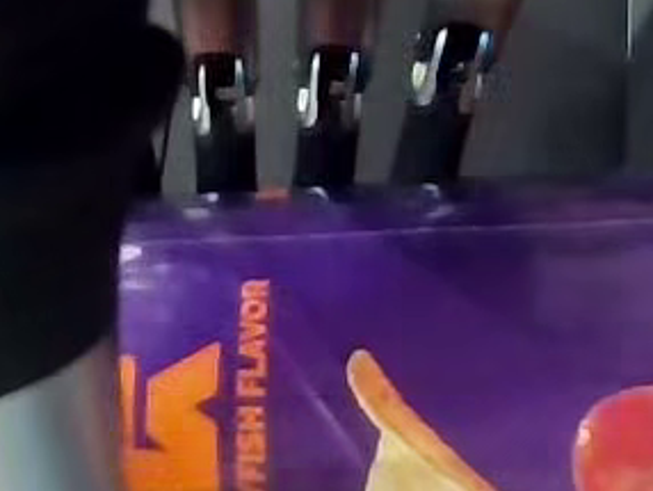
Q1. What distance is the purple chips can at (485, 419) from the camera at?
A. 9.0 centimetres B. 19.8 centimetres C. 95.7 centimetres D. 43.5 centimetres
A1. A

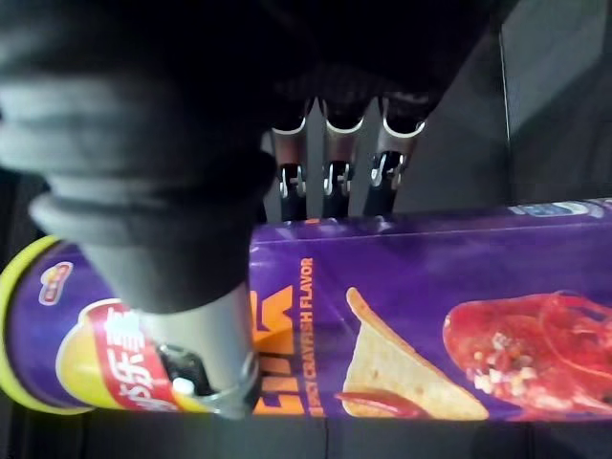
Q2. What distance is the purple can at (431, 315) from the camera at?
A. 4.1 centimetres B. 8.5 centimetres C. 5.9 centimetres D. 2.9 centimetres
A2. B

